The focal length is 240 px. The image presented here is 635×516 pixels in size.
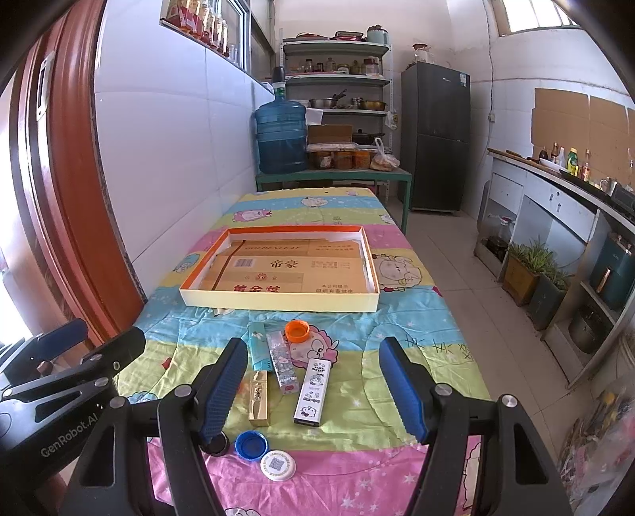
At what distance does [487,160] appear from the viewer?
1655 millimetres

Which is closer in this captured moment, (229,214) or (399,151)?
(229,214)

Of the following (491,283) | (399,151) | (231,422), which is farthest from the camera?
(399,151)

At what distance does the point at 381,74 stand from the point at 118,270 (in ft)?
8.617

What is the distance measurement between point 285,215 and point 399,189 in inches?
83.77

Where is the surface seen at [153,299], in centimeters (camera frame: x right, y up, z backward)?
(-29.0, -4.0, -36.7)

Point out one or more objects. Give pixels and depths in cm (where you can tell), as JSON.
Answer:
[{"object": "teal box", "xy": [257, 348], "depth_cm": 27.8}, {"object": "open shallow tray", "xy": [278, 304], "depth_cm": 33.8}, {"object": "clear patterned stick", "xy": [281, 362]}, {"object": "water jug", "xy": [281, 137]}, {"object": "white printed box", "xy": [312, 392], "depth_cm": 22.9}, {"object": "gold stick", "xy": [259, 397], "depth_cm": 21.8}]

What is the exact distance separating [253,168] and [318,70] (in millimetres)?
1634

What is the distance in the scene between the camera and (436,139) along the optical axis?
1.735 m

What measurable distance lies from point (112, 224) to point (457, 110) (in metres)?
2.486

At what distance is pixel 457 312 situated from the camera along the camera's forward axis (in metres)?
1.050

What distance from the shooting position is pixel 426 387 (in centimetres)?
7.7

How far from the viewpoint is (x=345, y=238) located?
0.515 meters

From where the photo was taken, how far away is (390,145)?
6.433ft

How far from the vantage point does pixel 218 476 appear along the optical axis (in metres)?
0.155

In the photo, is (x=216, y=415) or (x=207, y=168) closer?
(x=216, y=415)

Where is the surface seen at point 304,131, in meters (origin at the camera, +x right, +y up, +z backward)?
(-0.052, 0.758, -1.107)

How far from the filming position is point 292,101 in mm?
985
